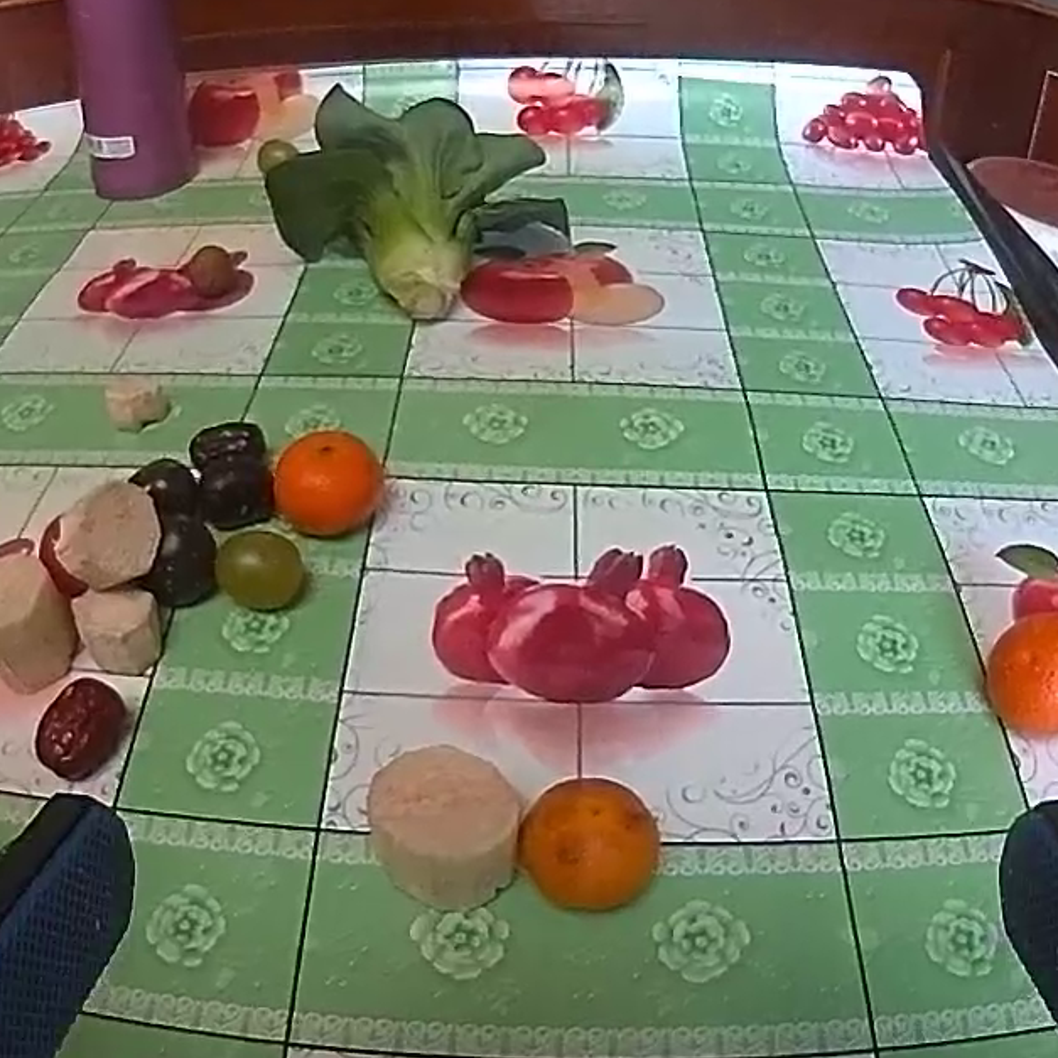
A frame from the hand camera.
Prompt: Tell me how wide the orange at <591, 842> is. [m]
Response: 0.032 meters wide.

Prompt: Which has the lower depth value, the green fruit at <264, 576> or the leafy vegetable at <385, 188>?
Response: The green fruit, by the look of it.

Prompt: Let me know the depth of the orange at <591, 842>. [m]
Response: Estimated at 0.226 meters.

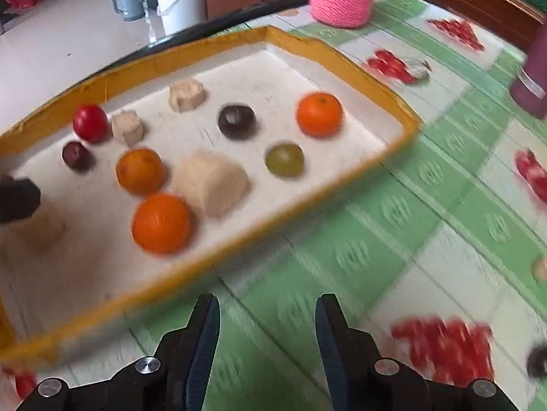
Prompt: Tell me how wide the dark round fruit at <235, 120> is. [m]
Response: 0.027 meters wide.

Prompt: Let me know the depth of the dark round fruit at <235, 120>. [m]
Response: Estimated at 0.228 meters.

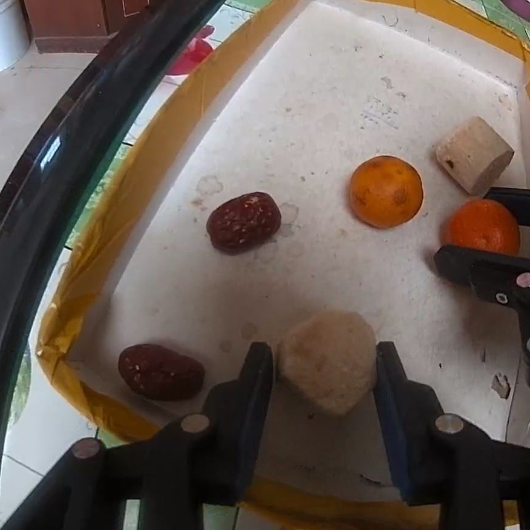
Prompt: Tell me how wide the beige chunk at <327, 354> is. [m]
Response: 0.029 meters wide.

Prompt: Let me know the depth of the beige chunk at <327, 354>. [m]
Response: Estimated at 0.106 meters.

